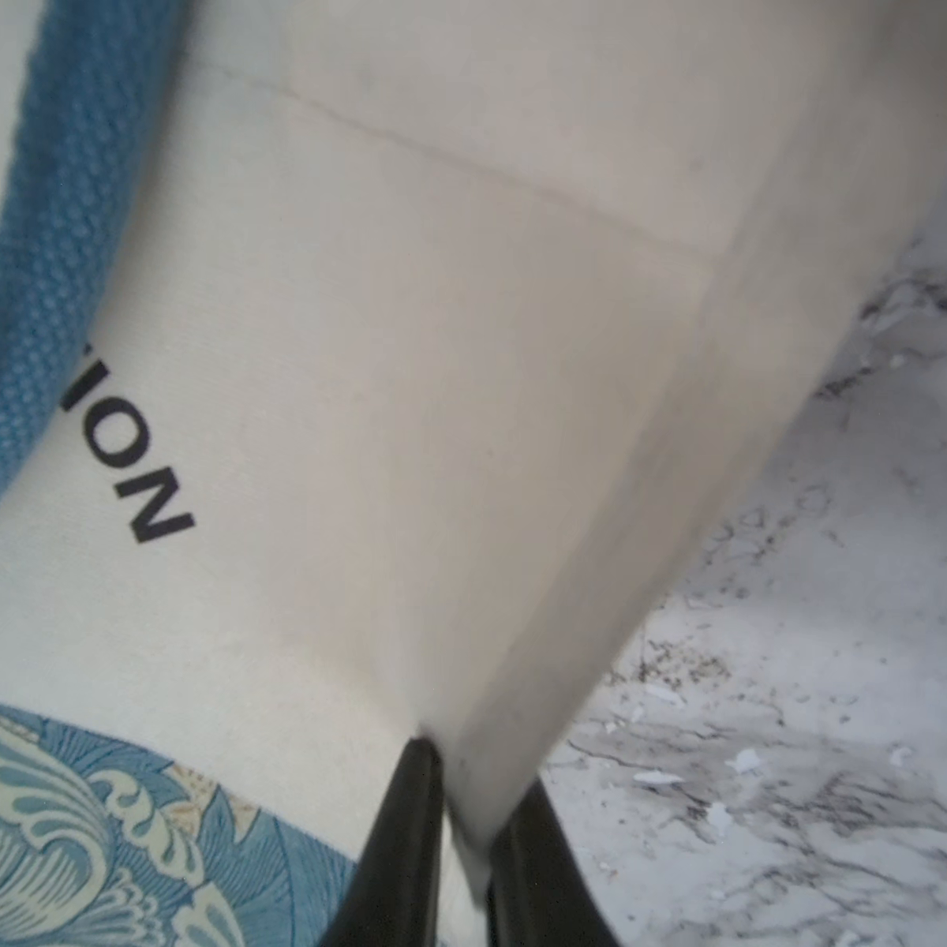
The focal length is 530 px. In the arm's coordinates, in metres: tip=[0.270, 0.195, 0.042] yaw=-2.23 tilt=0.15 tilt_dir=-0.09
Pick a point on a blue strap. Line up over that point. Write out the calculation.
Blue strap: pixel (106, 47)
Spot straight below the gripper: (453, 773)
Gap right in the image: about -0.043 m
Gap up in the image: about 0.103 m
Image right, in the arm's axes = (cos(yaw), sin(yaw)) = (cos(-2.23), sin(-2.23)) = (-0.612, -0.790)
Image up, in the arm's axes = (-sin(yaw), cos(yaw)) = (0.790, -0.612)
Move = gap right * image right + gap up * image up = -0.043 * (-0.612, -0.790) + 0.103 * (0.790, -0.612) = (0.108, -0.029) m
Target = tip + move = (0.270, 0.195) + (0.108, -0.029) = (0.378, 0.166) m
Distance to move = sqrt(0.108^2 + (-0.029)^2) = 0.112 m
Lined up already (within 0.02 m)? 0.112 >= 0.02, so no
